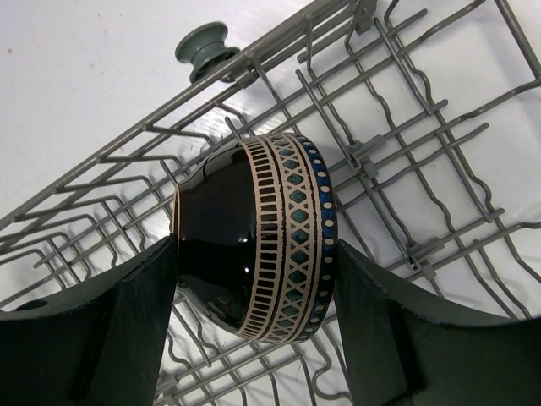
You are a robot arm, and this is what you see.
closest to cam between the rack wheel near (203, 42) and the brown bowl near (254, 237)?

Comparing how far the rack wheel near (203, 42) and the brown bowl near (254, 237) are from the camera, the nearer is the brown bowl.

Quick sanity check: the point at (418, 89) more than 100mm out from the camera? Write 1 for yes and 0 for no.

1

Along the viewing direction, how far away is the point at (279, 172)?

The point at (279, 172) appears at a camera distance of 127mm.

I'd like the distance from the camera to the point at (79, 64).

From the look of it, the point at (79, 64) is 250mm from the camera.

